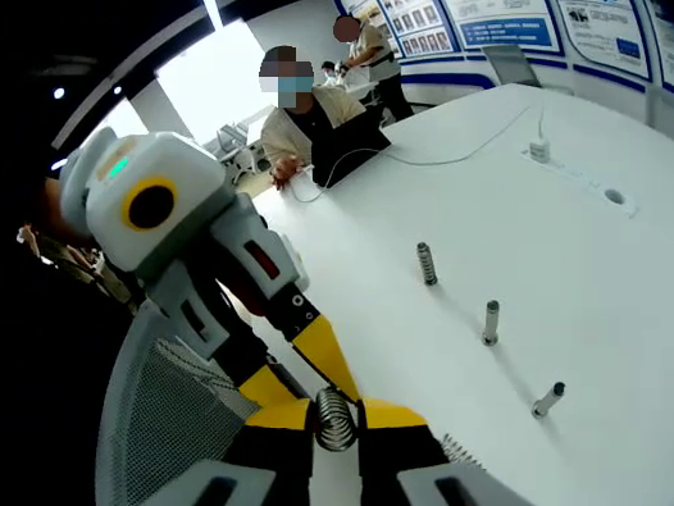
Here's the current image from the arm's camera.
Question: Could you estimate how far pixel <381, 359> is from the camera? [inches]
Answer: 10.2 in.

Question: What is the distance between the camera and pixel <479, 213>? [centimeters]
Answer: 35.3 cm.

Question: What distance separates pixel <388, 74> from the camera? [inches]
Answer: 79.4 in.

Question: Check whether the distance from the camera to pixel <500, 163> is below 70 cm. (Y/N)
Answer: Y.

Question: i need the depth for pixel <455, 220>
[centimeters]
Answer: 36.3 cm.

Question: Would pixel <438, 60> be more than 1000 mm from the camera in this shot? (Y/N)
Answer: Y.

